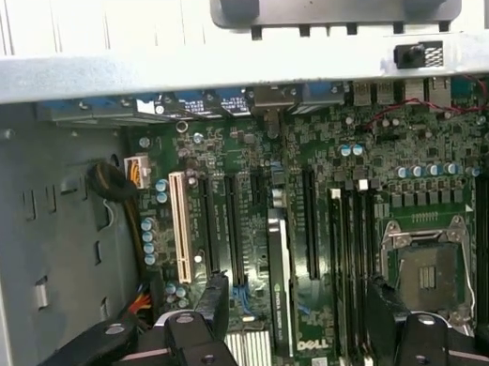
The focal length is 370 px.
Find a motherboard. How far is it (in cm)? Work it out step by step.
Position in the image: (307, 203)
Opposite edges: (144, 248), (476, 227)
Size in the image = √((476 − 144)² + (248 − 227)²) = 333 px
True size ≈ 27.4 cm
Depth = focal length × true size ÷ size in the image = 370 × 27.4 ÷ 333 = 30.4 cm
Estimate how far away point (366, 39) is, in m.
0.142
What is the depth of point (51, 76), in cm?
13.6
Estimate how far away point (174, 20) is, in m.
0.301
